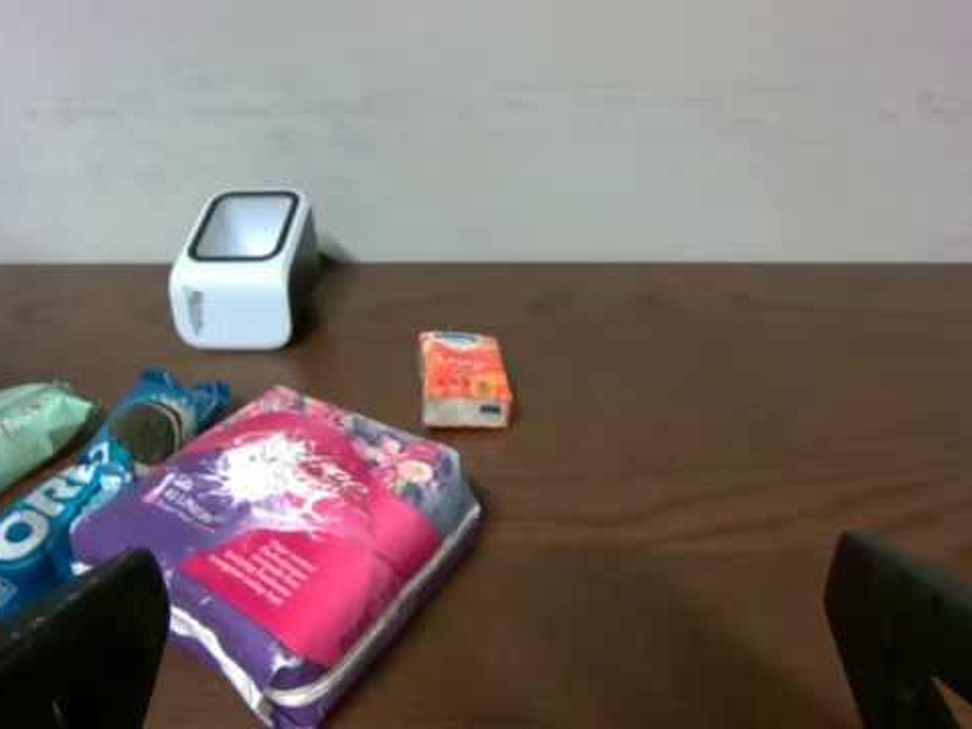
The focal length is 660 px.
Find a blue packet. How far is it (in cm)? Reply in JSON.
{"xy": [11, 563], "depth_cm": 27.7}
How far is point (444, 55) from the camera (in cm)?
52.0
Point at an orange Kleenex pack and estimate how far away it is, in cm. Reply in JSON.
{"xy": [464, 375], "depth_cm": 38.6}
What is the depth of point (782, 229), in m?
0.58
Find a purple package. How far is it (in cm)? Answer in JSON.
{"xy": [302, 519], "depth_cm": 25.5}
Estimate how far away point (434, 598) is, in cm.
29.2
